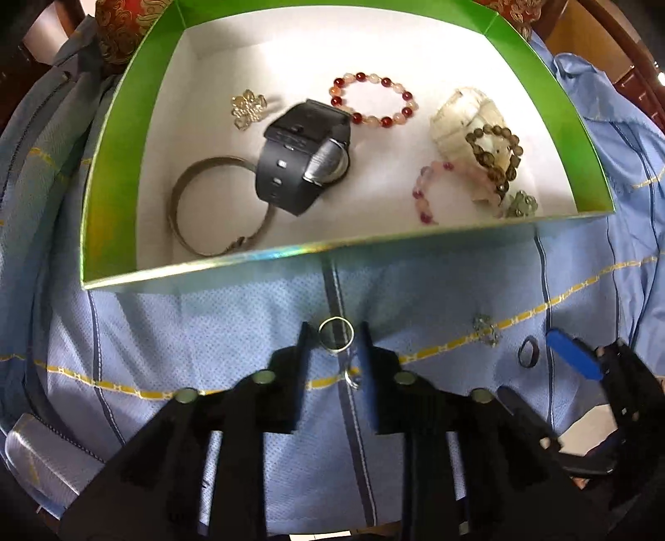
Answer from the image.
From the lens, the point at 136,127 is about 0.084 m away.
The estimated distance from the point at 276,230 to the point at 311,84 is 0.111 m.
The estimated depth of the point at 249,311 from the camera is 0.127 m.
